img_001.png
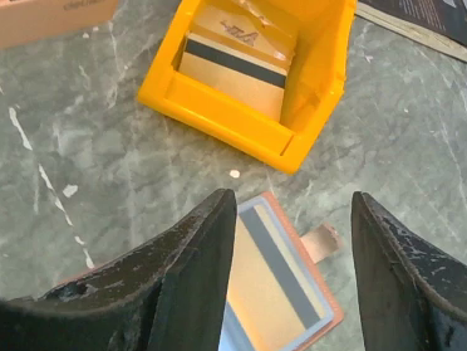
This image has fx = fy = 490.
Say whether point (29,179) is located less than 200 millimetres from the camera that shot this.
no
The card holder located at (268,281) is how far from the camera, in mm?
Its depth is about 317 millimetres.
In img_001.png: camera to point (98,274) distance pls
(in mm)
86 millimetres.
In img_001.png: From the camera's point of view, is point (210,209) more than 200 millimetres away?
no
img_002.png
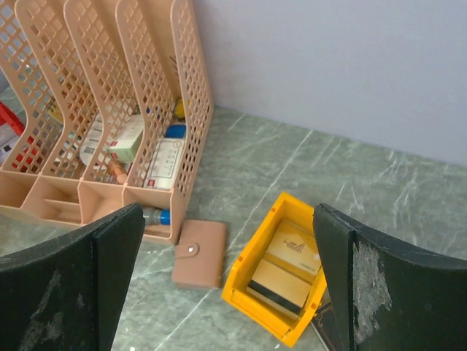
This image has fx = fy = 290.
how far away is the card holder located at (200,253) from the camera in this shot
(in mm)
Roughly 467 millimetres from the viewpoint.
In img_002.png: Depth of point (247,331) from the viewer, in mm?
Roughly 426 millimetres from the viewpoint.
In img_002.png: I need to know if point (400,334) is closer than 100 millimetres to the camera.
yes
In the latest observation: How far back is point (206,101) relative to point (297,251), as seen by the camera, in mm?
By about 118 millimetres.
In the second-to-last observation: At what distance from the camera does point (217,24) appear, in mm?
Roughly 403 millimetres.
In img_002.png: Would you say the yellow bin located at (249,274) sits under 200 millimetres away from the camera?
no
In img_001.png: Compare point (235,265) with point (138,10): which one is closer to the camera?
Point (235,265), it seems.
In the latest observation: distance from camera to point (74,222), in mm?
Maybe 520 millimetres.
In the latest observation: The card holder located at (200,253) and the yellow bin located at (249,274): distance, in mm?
roughly 86 millimetres
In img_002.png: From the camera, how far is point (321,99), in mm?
I'd estimate 522 millimetres.
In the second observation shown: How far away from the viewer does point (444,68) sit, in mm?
Close to 389 millimetres.
